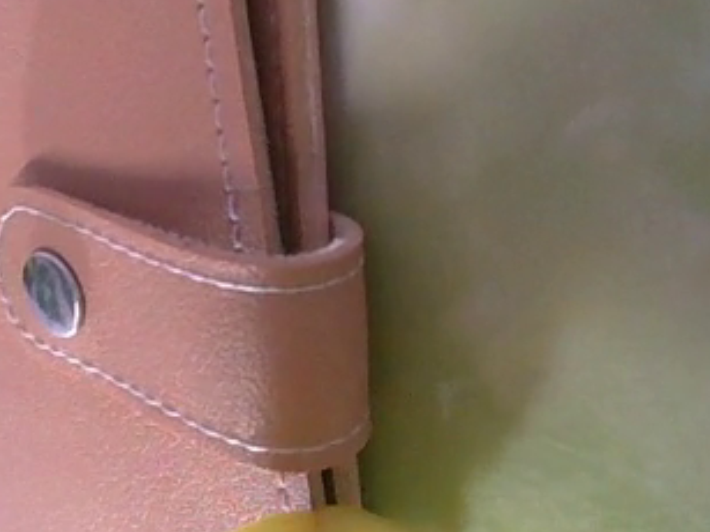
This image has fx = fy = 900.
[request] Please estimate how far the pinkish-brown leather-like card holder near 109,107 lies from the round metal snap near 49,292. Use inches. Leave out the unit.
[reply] 0.9
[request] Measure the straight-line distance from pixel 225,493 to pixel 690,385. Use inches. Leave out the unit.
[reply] 1.9
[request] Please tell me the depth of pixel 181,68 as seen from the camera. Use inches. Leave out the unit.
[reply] 3.2
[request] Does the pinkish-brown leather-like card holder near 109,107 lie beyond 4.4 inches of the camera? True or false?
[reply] False.
